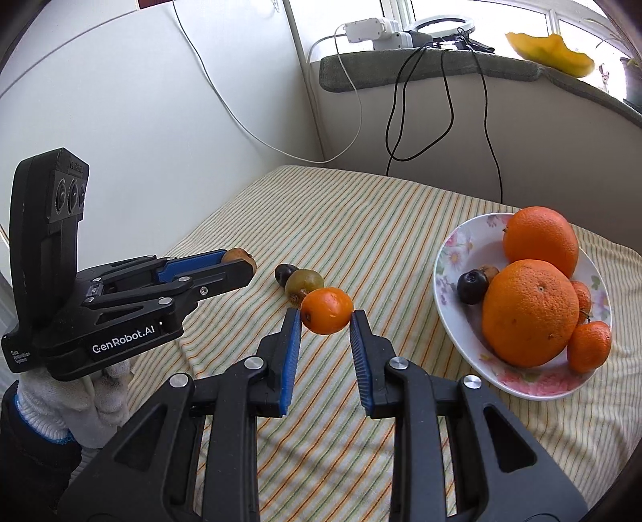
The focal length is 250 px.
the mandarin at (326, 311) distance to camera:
11.5 cm
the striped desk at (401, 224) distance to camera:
26.2 cm
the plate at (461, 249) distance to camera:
18.7 cm
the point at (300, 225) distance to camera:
30.2 cm
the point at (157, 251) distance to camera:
32.4 cm
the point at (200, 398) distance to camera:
6.2 cm
